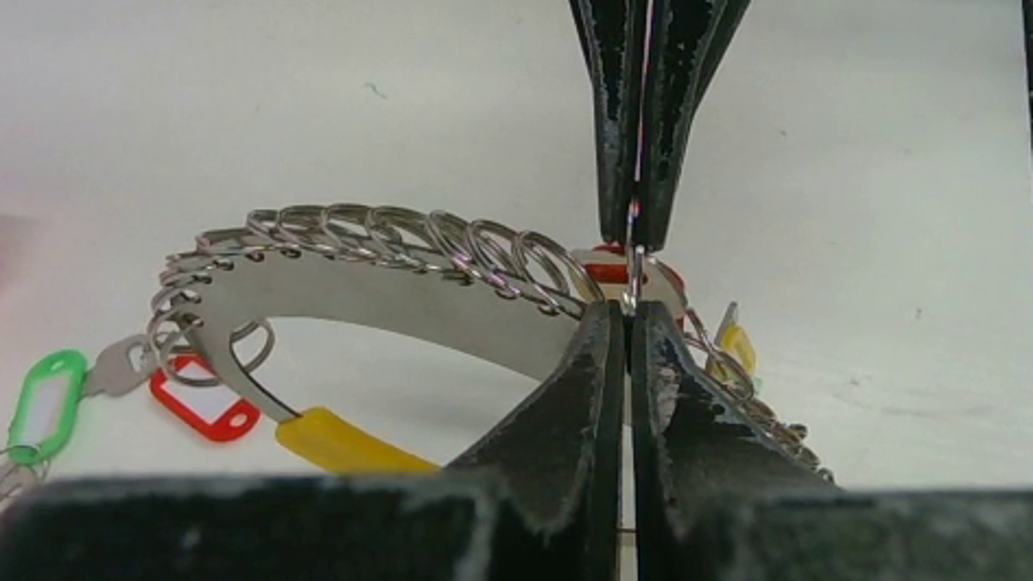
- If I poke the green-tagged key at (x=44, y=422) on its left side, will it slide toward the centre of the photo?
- yes
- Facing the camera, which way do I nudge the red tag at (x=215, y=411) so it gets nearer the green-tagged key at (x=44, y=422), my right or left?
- right
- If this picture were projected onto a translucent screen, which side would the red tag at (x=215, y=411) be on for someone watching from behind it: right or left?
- right
